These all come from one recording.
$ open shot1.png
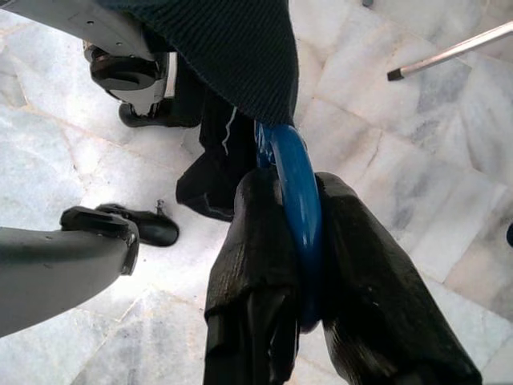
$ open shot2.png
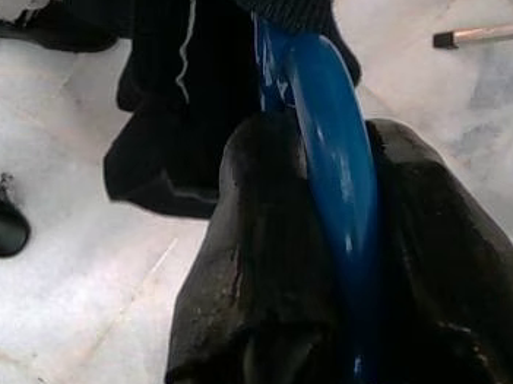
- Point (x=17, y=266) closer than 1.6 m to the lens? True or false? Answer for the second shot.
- True.
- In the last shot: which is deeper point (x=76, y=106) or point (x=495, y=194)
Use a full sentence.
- Of point (x=76, y=106) and point (x=495, y=194), the more distant from the viewpoint is point (x=495, y=194).
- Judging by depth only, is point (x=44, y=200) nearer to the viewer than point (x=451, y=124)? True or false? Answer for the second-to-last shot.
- True.
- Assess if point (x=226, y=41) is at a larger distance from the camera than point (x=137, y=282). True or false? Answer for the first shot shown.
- False.
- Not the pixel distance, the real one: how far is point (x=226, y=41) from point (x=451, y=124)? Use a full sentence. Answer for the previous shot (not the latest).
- A string stretched from point (x=226, y=41) to point (x=451, y=124) would measure 0.914 m.
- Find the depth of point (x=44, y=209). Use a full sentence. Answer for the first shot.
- Point (x=44, y=209) sits 0.695 m from the camera.
